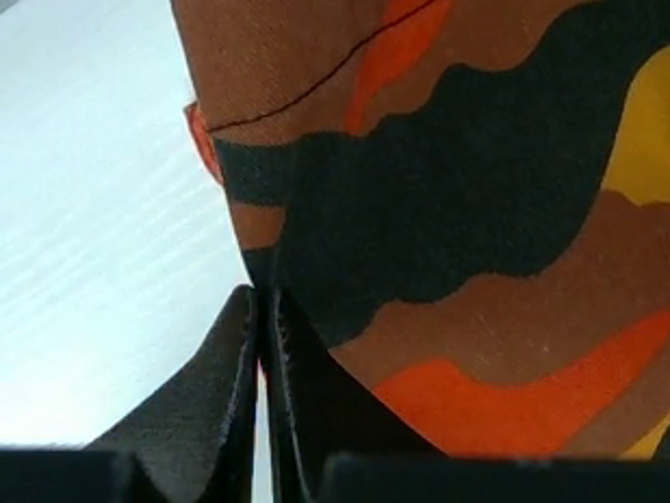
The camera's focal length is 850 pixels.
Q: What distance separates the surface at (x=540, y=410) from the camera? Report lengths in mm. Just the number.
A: 194
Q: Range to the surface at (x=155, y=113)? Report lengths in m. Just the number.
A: 0.233
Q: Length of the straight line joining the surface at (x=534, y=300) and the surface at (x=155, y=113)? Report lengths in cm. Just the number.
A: 11.4
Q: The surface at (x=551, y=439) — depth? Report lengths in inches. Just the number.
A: 7.7
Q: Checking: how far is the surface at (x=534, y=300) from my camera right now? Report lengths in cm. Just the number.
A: 19.3
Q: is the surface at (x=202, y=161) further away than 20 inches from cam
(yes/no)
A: no
